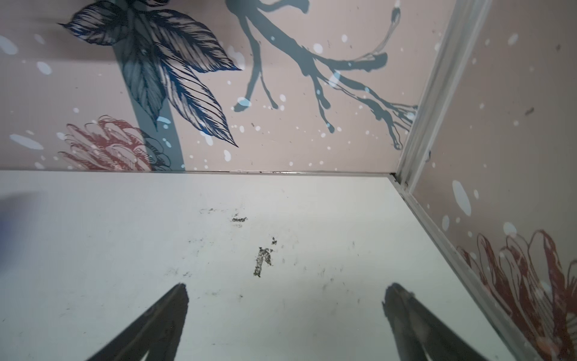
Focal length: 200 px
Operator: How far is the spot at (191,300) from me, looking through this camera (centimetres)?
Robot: 25.5
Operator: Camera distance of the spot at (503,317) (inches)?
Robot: 11.5
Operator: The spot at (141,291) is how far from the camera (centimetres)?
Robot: 26.2
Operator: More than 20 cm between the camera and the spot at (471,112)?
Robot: yes
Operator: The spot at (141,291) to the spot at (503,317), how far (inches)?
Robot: 19.9
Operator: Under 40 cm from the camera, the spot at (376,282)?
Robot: yes
